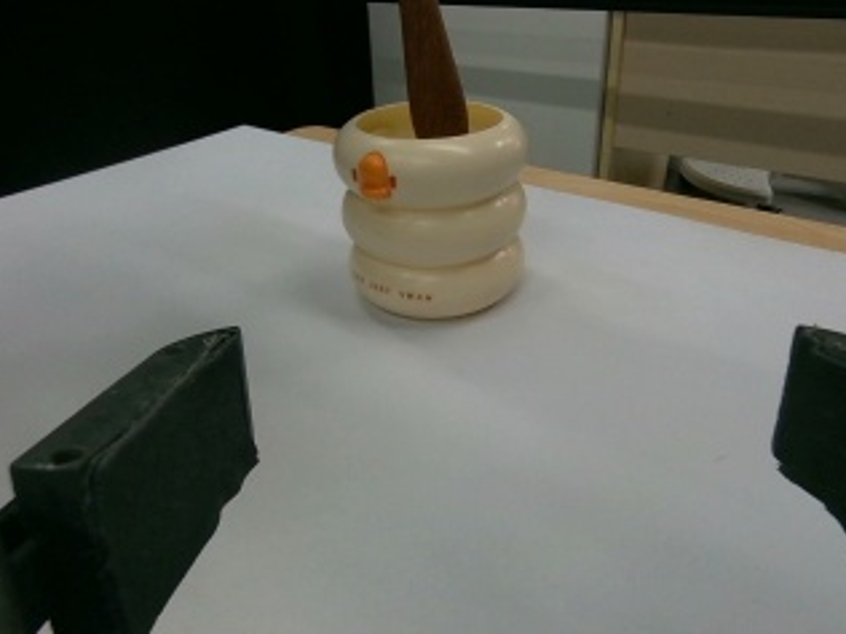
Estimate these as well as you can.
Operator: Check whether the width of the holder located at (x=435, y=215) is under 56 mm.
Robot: No.
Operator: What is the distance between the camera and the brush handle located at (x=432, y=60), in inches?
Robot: Its depth is about 11.5 in.
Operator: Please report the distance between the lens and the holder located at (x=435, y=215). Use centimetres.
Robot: 28.8 cm, roughly.
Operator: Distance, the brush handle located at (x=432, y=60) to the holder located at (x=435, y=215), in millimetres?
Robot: Looks like 79 mm.
